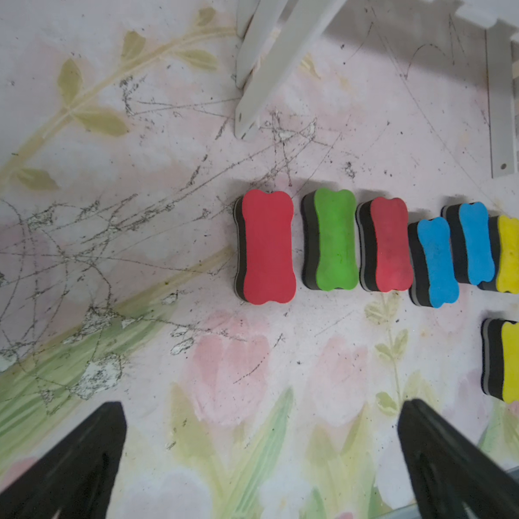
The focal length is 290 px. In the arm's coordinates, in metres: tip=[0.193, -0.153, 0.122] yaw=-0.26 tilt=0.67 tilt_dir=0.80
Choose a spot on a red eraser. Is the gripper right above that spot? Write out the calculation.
Red eraser: pixel (266, 280)
Going straight down, the gripper lands at: (204, 350)
Offset right in the image ≈ 0.036 m
Offset up in the image ≈ 0.044 m
Image right, in the arm's axes = (cos(yaw), sin(yaw)) = (cos(-0.26), sin(-0.26)) = (0.966, -0.257)
Image up, in the arm's axes = (-sin(yaw), cos(yaw)) = (0.257, 0.966)
Move = offset right × image right + offset up × image up = 0.036 × (0.966, -0.257) + 0.044 × (0.257, 0.966) = (0.046, 0.033) m
New position = tip + move = (0.193, -0.153) + (0.046, 0.033) = (0.239, -0.120) m
Length of the move = √(0.046² + 0.033²) = 0.057 m
Lined up (within 0.02 m)? 0.057 ≥ 0.02, so no
